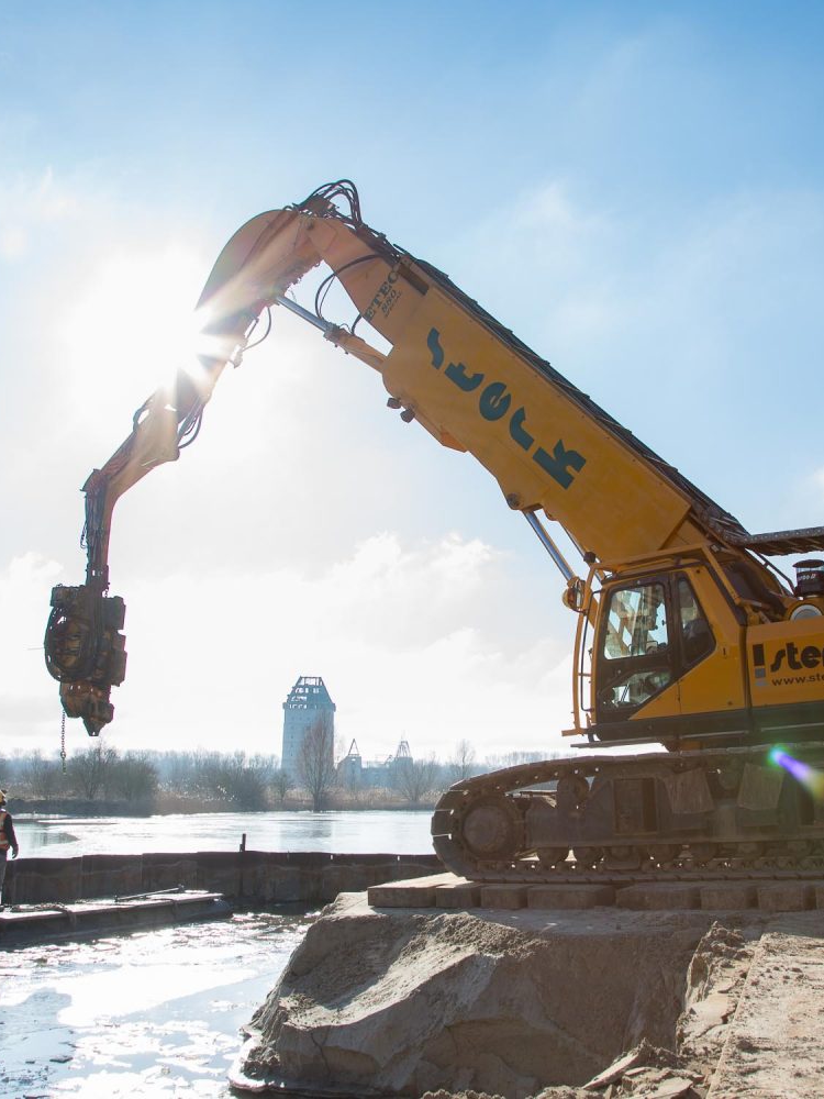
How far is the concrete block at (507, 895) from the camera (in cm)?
788.7
